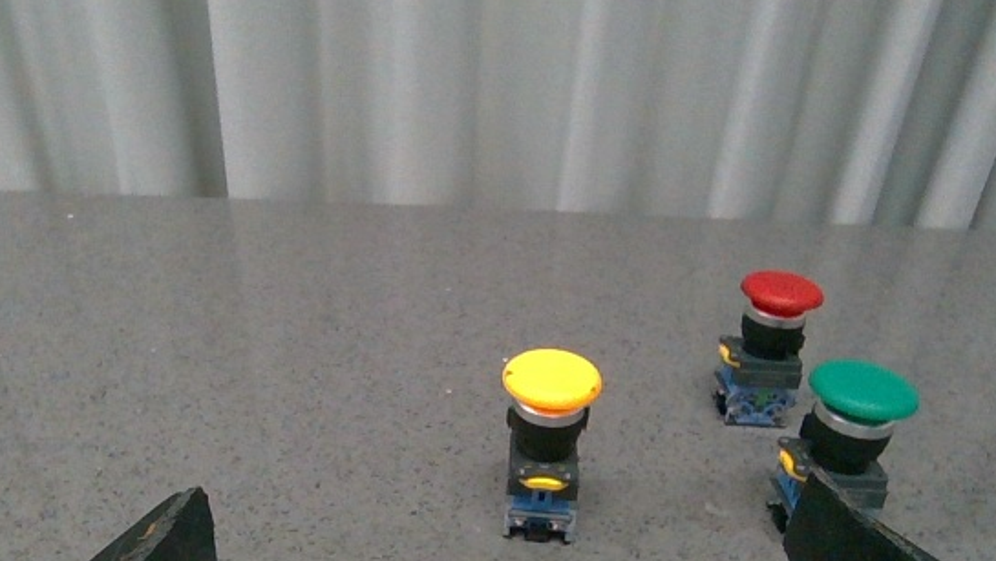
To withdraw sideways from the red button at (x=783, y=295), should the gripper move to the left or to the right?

Left

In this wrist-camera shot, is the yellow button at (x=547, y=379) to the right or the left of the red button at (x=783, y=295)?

Left

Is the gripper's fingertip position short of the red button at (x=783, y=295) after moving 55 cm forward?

No

